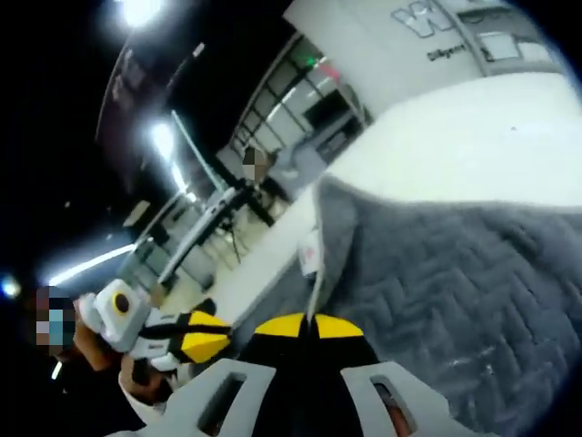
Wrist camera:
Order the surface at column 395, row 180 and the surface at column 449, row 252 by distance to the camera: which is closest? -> The surface at column 449, row 252.
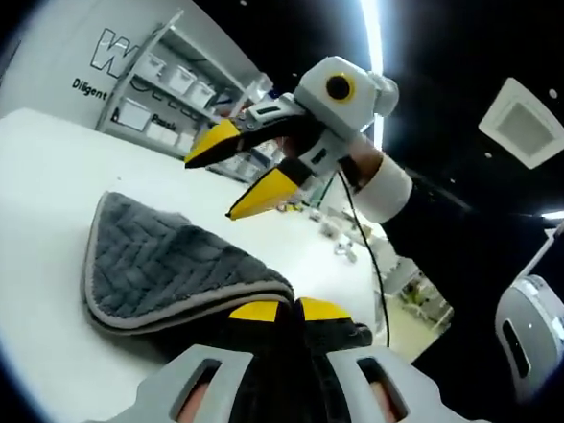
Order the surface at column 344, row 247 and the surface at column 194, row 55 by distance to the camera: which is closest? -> The surface at column 344, row 247.
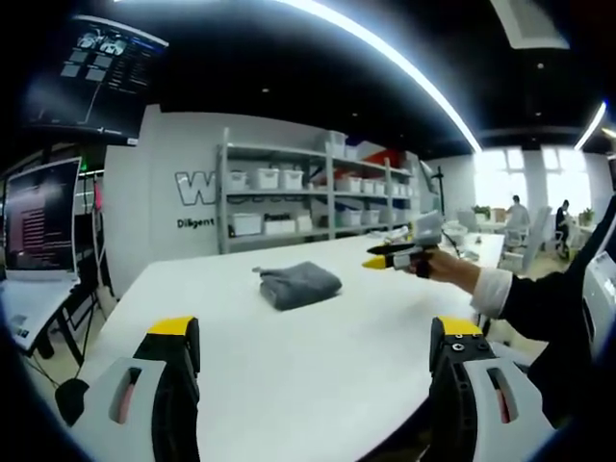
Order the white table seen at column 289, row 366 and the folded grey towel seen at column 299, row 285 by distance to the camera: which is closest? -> The white table.
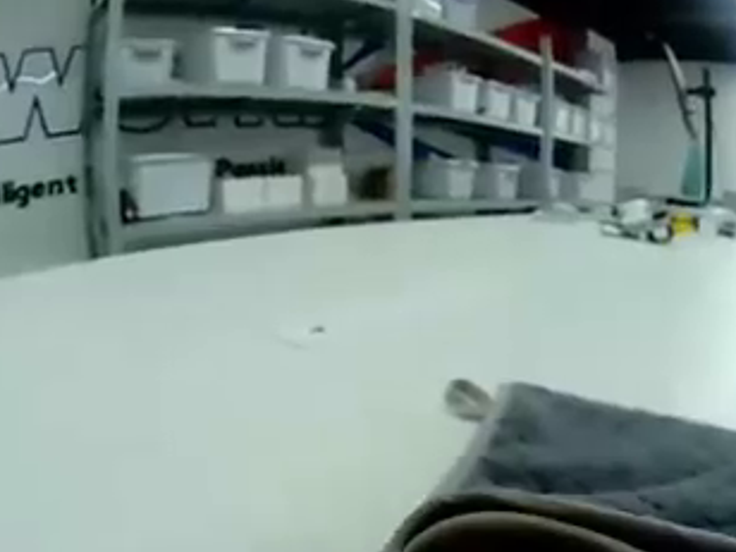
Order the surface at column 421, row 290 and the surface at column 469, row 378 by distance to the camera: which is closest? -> The surface at column 469, row 378.
